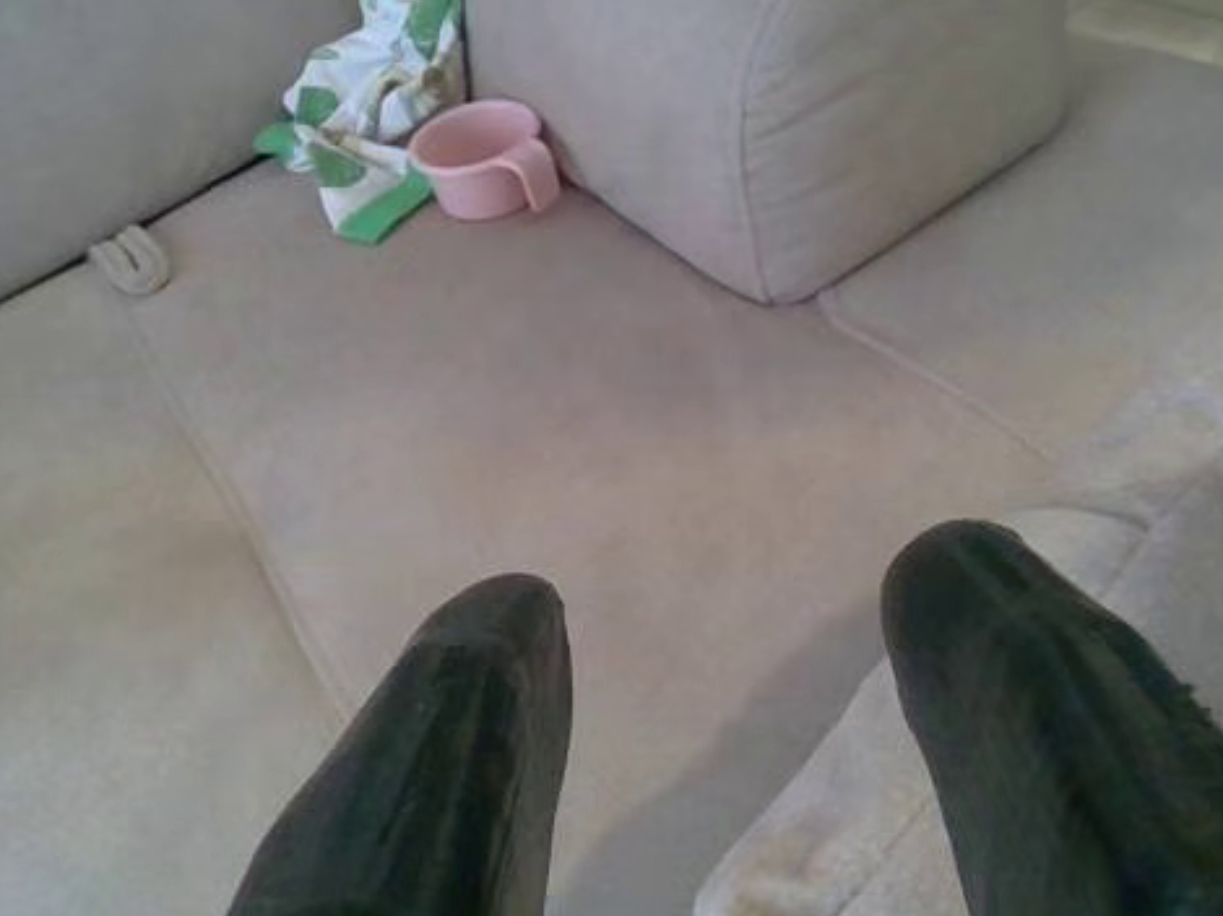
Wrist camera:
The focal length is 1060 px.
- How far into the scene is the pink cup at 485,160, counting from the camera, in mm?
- approximately 581 millimetres
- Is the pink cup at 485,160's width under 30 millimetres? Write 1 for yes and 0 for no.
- 0
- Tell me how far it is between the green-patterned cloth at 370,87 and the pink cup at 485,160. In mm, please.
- approximately 153 millimetres
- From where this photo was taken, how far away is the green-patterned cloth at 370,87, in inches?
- approximately 26.8 inches
